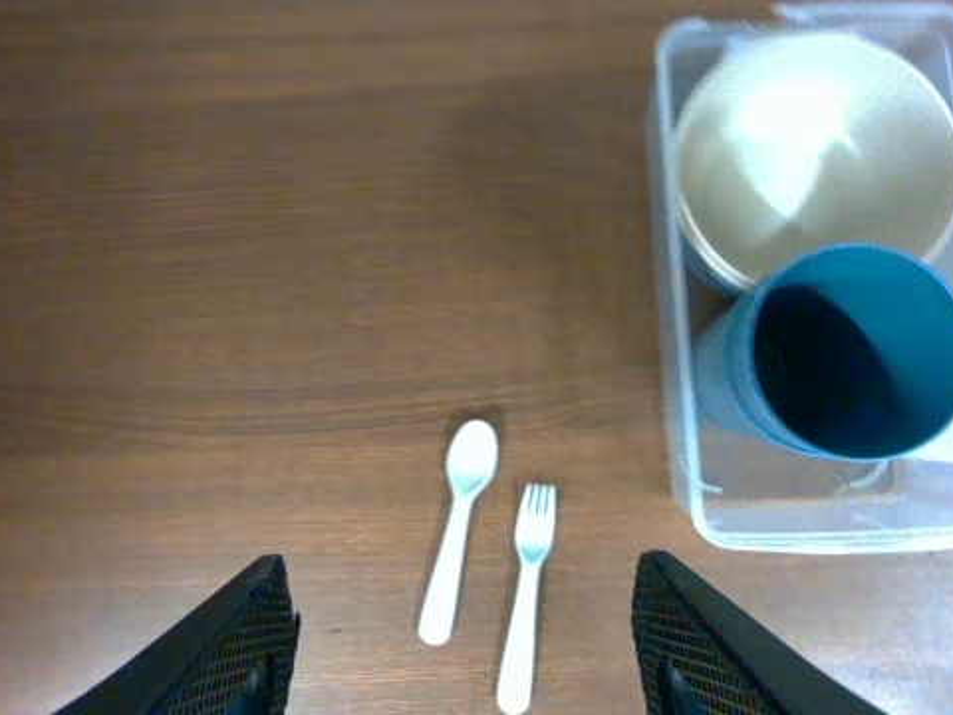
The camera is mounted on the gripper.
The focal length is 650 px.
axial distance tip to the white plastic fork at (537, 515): 0.293 m
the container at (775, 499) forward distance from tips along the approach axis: 0.293 m
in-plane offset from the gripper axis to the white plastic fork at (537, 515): right 0.047 m / down 0.230 m
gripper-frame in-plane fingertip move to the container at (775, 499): right 0.215 m / down 0.217 m
